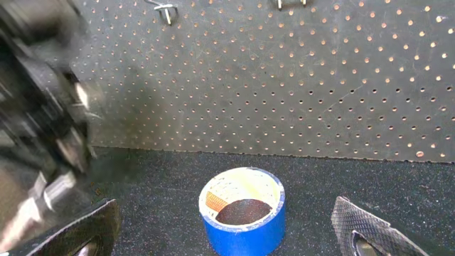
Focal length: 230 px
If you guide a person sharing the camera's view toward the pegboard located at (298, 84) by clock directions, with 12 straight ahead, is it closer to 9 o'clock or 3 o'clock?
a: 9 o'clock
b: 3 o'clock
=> b
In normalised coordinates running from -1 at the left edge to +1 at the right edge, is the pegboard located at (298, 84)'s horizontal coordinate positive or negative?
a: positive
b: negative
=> a
